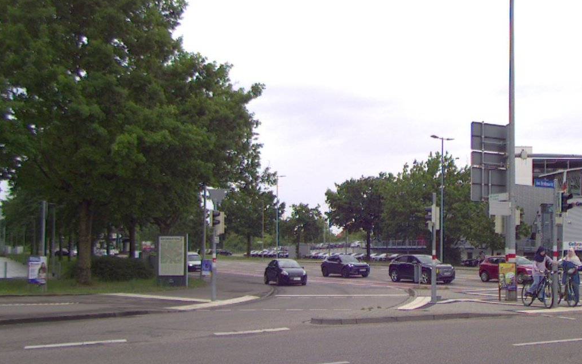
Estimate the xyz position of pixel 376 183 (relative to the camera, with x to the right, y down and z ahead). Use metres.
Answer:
(10.74, 0.24, 69.19)

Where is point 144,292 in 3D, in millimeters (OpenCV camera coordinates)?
(-5065, 3723, 19973)

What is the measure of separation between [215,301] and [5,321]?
7.09 m

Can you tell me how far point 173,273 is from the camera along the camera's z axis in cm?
2609

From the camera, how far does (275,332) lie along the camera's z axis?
31.6 ft

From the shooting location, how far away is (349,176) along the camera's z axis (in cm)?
7158

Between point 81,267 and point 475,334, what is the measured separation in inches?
838

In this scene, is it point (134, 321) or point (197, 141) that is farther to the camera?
point (197, 141)

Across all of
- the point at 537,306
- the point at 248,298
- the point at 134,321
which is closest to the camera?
the point at 134,321

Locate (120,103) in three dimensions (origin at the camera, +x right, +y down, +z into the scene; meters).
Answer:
(-6.58, -2.89, 23.27)

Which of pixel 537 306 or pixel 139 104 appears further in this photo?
pixel 139 104

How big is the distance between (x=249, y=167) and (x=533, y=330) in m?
30.7

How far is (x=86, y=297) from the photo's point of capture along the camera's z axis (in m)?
17.3

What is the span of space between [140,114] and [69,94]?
254 cm

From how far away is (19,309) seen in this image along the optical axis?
44.5 feet

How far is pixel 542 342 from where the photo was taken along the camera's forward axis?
8337mm

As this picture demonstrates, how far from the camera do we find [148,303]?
16.0 meters

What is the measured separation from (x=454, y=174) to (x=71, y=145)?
4614 centimetres

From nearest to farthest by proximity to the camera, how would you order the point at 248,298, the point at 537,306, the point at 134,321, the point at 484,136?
the point at 134,321
the point at 537,306
the point at 248,298
the point at 484,136

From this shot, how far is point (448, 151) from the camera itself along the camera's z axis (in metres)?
62.6

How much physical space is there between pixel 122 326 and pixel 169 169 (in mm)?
16357

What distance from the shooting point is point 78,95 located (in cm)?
2164
